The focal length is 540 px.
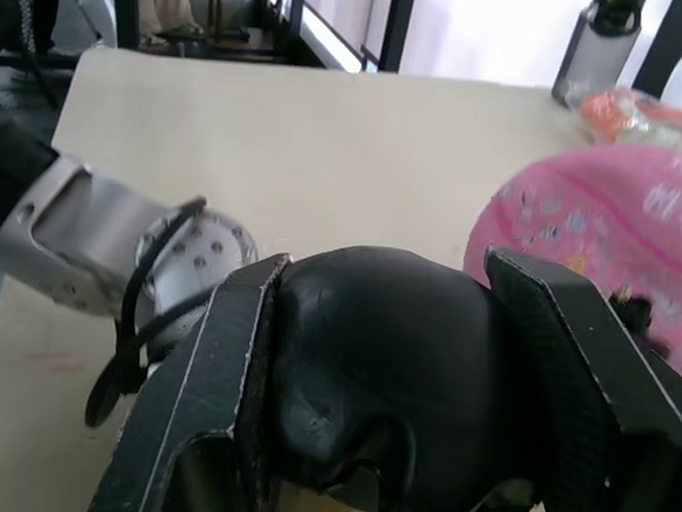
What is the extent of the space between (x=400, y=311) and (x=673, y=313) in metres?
0.21

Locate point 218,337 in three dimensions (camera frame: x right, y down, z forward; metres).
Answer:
(-0.016, 0.010, 0.068)

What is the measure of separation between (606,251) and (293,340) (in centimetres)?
21.4

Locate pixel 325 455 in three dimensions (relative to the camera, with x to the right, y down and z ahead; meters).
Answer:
(-0.002, 0.024, 0.064)

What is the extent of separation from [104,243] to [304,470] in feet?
0.63

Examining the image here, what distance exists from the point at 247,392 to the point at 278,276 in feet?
0.08

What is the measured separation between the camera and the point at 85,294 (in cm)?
23.0

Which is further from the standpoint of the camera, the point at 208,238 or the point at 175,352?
the point at 208,238

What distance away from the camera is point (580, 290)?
72mm

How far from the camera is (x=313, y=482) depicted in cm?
6.5

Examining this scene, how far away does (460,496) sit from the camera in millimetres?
63

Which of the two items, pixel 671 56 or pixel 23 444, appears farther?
pixel 671 56

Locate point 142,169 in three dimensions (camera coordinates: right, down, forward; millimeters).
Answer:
(-166, -72, 444)

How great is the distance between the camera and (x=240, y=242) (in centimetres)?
23.9

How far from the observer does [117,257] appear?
0.746 ft

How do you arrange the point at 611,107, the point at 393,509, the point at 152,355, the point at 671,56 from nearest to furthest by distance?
1. the point at 393,509
2. the point at 152,355
3. the point at 611,107
4. the point at 671,56

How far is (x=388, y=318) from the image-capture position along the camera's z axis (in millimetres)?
72

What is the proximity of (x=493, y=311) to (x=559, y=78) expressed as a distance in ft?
2.68

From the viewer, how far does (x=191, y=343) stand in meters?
0.07

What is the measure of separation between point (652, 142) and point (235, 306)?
0.63 m

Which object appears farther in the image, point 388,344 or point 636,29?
point 636,29

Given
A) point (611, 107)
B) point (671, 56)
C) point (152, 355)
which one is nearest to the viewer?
point (152, 355)

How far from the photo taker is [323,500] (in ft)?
0.23
